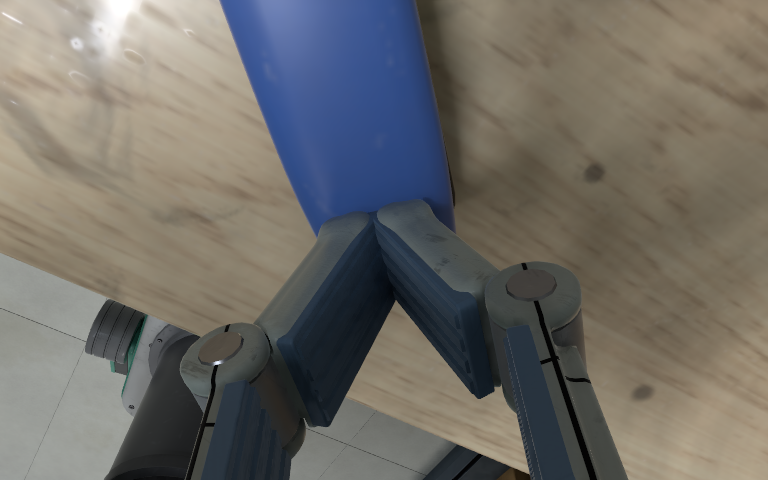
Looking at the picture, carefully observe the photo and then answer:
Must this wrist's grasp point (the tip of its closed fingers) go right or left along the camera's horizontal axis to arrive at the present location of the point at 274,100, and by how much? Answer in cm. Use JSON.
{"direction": "left", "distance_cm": 2.2}

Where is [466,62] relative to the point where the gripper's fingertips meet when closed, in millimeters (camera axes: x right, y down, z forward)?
(22, -54, 28)

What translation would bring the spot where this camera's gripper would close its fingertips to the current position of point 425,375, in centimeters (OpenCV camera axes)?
(1.5, 4.4, 8.6)

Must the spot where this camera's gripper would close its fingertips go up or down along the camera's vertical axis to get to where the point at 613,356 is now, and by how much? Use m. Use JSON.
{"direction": "down", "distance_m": 0.036}

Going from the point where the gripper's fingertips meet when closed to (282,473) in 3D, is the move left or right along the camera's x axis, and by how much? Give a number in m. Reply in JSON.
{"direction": "left", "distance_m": 0.017}

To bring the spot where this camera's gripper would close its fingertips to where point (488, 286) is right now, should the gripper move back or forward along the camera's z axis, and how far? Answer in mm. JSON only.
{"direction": "back", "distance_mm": 33}

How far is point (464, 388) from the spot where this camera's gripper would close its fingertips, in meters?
0.106

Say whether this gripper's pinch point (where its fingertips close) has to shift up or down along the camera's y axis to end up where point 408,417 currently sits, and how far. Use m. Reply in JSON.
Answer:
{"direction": "down", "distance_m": 0.062}

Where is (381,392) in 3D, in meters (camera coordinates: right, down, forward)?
(-0.001, 0.057, 0.217)

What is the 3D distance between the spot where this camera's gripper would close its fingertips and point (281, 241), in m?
0.065

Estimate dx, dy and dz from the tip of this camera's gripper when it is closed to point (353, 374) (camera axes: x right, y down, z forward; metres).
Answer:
(-0.006, 0.020, -0.013)

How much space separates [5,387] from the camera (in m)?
1.381

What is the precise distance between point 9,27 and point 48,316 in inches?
51.81

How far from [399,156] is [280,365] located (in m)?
0.049

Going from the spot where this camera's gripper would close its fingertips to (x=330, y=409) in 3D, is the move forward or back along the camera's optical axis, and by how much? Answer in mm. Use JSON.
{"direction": "back", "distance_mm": 21}

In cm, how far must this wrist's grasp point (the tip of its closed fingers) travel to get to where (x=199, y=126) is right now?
7.4

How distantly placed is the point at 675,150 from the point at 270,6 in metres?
0.125

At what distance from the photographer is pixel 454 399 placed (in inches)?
8.64

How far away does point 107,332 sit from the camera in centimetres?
87.1

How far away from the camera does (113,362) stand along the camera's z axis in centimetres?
95.9
